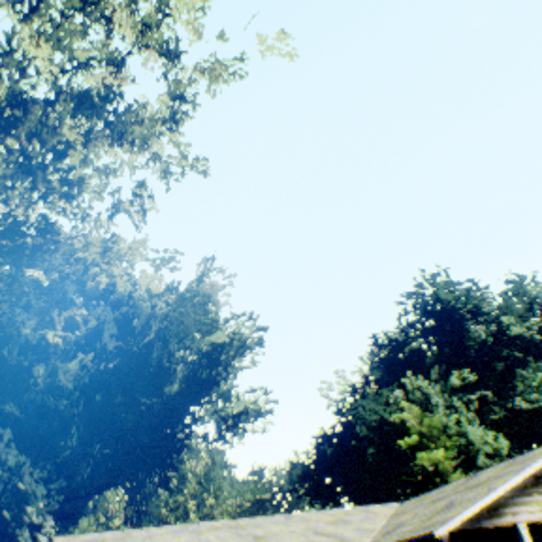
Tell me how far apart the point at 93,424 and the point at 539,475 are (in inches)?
1471

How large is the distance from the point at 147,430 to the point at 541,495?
41.5m

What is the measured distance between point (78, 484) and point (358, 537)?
29188mm

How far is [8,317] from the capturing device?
40834mm

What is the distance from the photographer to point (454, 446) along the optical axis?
51643 mm

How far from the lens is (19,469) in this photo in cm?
4169

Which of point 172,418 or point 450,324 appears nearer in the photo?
point 172,418

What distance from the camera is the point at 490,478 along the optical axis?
2114cm

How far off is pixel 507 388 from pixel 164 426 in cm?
2927

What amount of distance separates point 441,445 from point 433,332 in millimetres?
17049

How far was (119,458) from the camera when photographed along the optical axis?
51184 mm

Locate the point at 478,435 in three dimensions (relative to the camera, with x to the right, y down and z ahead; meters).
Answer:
(14.85, 12.53, 49.58)

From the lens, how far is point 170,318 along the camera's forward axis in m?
47.6

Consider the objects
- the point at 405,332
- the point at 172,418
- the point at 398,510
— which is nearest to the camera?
the point at 398,510

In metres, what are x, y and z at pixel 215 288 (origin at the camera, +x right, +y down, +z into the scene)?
(-5.59, 1.81, 56.17)

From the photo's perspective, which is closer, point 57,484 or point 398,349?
point 57,484

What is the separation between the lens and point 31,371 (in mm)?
44473

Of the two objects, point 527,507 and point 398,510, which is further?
point 398,510

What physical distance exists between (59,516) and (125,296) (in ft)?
66.7

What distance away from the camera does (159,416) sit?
172 feet

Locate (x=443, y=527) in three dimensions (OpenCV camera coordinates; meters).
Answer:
(4.46, 7.10, 17.84)

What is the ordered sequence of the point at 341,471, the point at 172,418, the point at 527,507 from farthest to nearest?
1. the point at 341,471
2. the point at 172,418
3. the point at 527,507

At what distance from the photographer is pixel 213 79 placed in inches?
504
